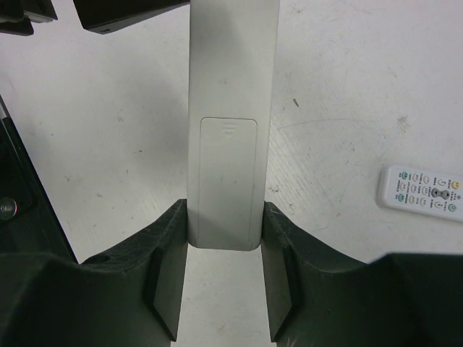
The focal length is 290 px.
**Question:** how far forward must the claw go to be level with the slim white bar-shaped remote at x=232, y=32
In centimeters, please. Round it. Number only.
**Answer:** 3

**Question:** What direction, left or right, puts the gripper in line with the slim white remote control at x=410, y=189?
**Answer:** right

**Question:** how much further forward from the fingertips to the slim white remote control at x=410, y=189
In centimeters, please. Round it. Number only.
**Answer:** 10

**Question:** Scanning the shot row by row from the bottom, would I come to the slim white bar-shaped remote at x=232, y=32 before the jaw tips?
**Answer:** no

